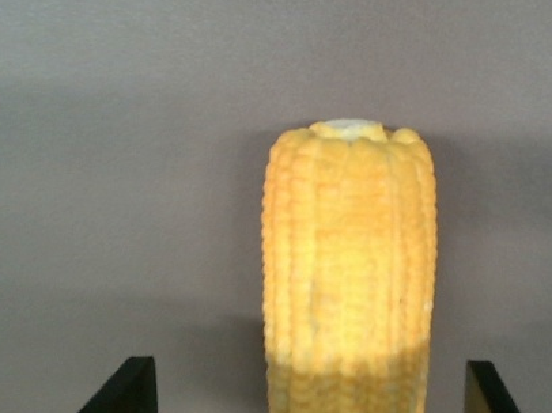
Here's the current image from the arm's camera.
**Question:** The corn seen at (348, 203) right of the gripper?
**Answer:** Yes

